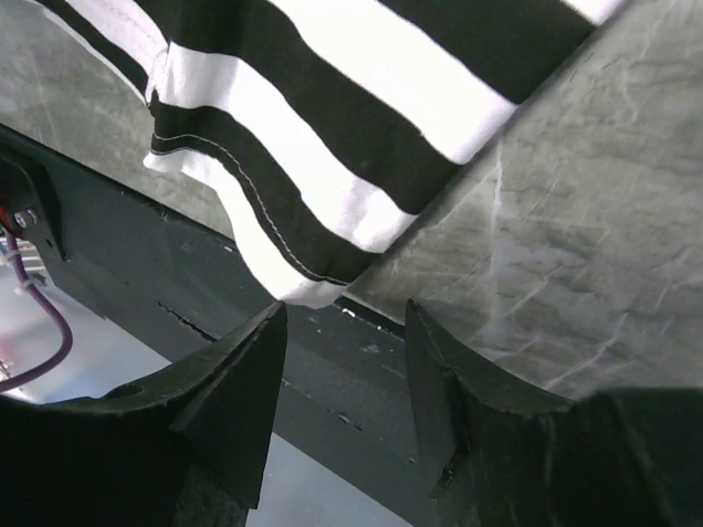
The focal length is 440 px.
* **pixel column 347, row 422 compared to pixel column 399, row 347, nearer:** Pixel column 399, row 347
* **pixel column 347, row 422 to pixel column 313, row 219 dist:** 11.3 cm
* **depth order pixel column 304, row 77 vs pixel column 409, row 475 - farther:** Pixel column 409, row 475
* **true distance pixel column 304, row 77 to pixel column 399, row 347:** 9.7 cm
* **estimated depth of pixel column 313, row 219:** 13.1 cm
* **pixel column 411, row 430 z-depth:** 17.8 cm
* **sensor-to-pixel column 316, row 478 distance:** 25.9 cm
